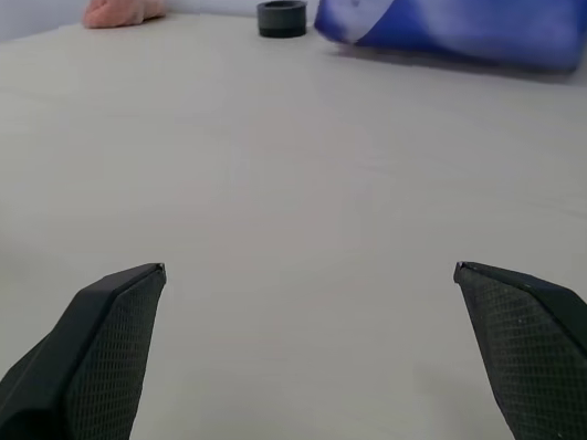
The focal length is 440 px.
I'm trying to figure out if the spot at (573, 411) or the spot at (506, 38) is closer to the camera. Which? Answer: It looks like the spot at (573, 411) is nearer.
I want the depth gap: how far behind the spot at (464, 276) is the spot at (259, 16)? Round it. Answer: That's about 0.46 m.
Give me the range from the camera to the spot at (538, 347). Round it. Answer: It's 0.07 m away.
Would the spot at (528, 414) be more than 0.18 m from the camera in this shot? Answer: No.
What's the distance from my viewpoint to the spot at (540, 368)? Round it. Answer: Depth: 0.07 m.
